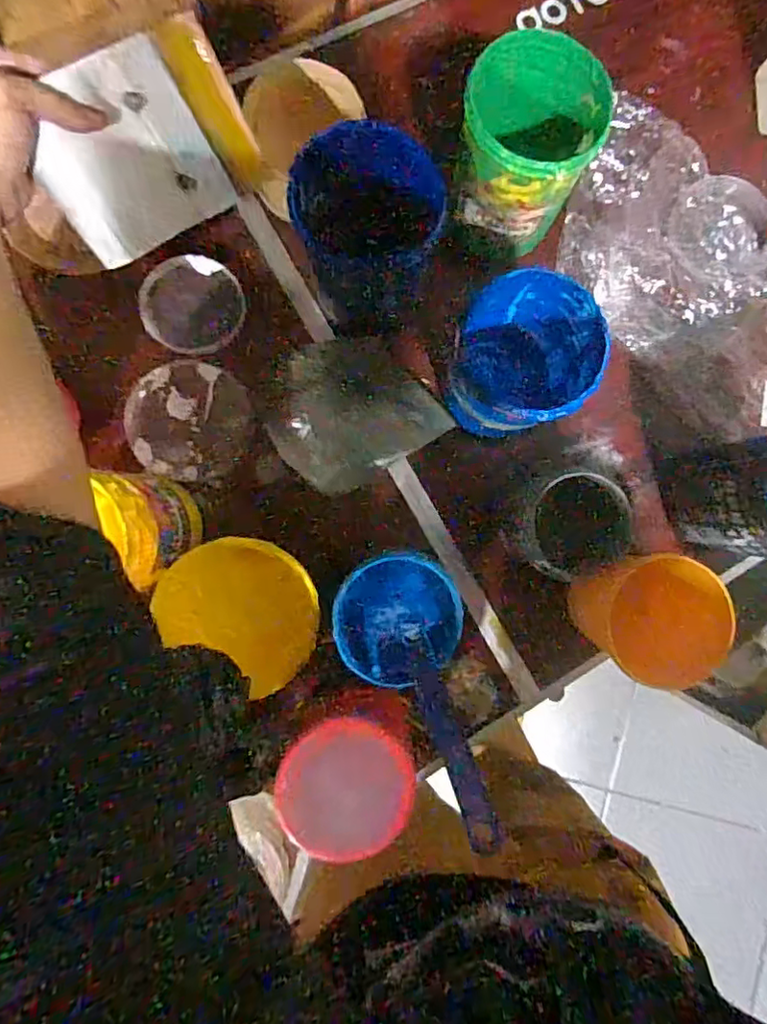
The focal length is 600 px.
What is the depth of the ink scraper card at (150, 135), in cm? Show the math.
Endpoints: (41, 193), (234, 96)
True size ≈ 13.3 cm
Size in pixels = √((234 - 41)² + (193 - 96)²) = 216 px
Depth = focal length · true size / size in pixels = 600 · 13.3 / 216 = 36.9 cm
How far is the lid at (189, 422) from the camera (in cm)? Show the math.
Endpoints: (123, 422), (254, 422)
True size ≈ 10.6 cm
Size in pixels = 254 - 123 = 131 px
Depth = focal length · true size / size in pixels = 600 · 10.6 / 131 = 48.5 cm
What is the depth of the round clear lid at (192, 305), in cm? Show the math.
Endpoints: (138, 306), (247, 306)
True size ≈ 9.0 cm
Size in pixels = 247 - 138 = 109 px
Depth = focal length · true size / size in pixels = 600 · 9.0 / 109 = 49.5 cm
